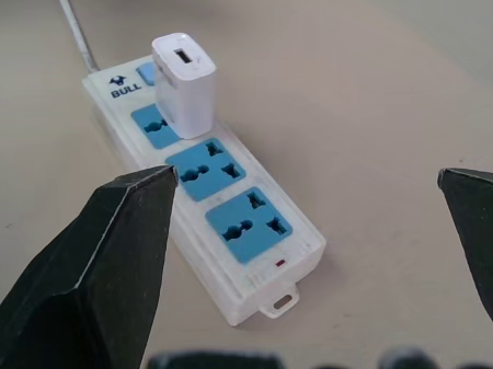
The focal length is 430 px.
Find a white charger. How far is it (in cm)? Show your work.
Pixel: (184, 77)
Edge pixels: (182, 32), (189, 138)
Span in pixels = sqrt((189 - 182)**2 + (138 - 32)**2) = 106 px
Physical span ~ 6.0 cm
Depth = focal length * physical span / span in pixels = 430 * 6.0 / 106 = 24.3 cm
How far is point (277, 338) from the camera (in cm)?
22.1
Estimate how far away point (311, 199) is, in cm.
28.2
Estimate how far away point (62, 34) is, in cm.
34.7
